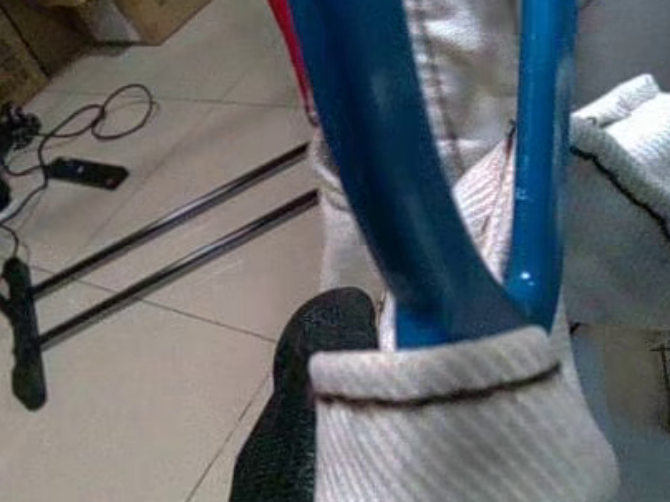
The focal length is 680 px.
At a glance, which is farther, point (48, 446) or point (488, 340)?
point (48, 446)

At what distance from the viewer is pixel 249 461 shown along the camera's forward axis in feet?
0.246

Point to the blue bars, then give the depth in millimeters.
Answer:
[390, 123], 57 millimeters

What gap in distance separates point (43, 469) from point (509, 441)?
3.331 ft

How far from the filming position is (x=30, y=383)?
1.032 metres

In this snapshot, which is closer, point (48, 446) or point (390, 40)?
point (390, 40)

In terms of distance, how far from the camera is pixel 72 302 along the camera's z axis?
45.73 inches

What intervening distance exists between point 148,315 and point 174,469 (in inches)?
11.30

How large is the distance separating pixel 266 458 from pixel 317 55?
0.138 ft

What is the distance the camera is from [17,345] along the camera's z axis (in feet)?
3.553

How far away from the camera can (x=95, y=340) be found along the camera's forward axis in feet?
3.536

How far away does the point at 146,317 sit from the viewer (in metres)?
1.081

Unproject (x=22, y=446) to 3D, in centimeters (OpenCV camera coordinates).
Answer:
(-45.3, 28.4, 97.1)

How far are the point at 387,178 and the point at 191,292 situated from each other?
1065 millimetres

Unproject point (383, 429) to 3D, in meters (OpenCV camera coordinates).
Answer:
(0.004, 0.016, 0.060)

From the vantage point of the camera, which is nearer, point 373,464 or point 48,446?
point 373,464

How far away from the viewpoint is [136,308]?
1.100 metres

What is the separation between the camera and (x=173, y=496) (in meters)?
0.858
